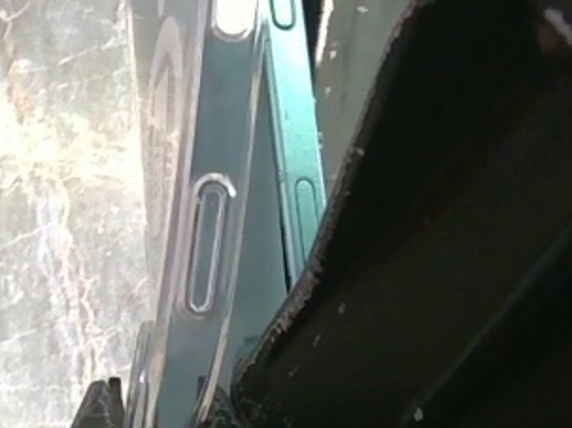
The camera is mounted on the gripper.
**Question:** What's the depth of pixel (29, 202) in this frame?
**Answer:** 28.1 cm

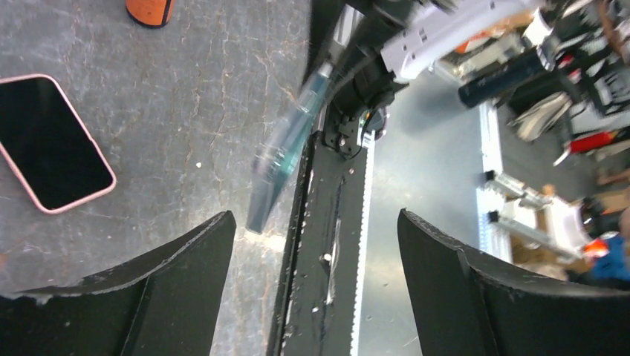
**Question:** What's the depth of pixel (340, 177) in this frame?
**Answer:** 56.6 cm

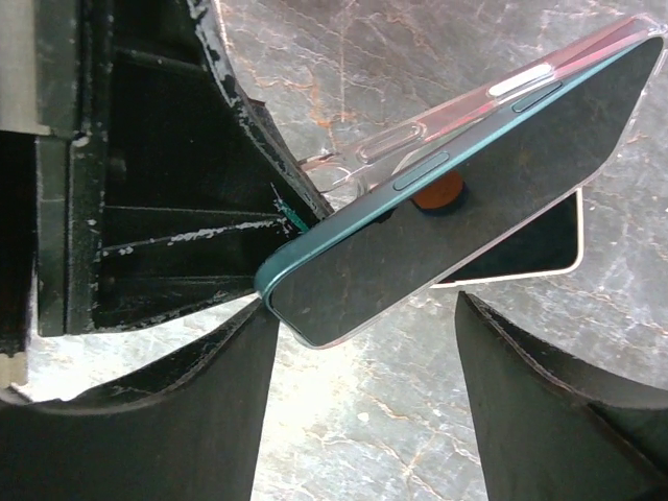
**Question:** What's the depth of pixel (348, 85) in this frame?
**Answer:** 30.6 cm

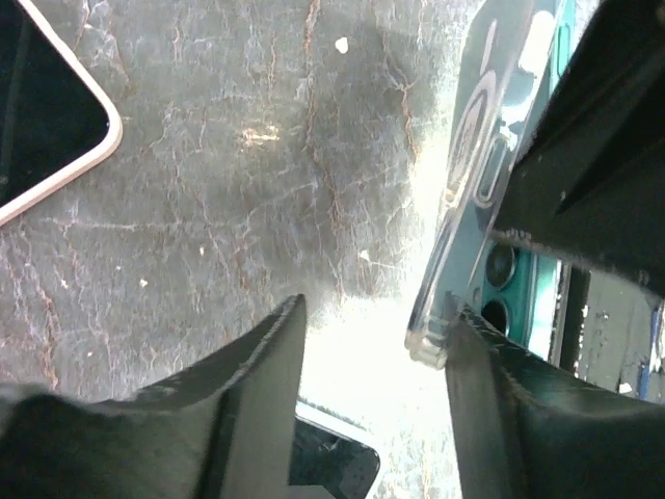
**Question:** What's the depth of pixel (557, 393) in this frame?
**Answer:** 6.9 cm

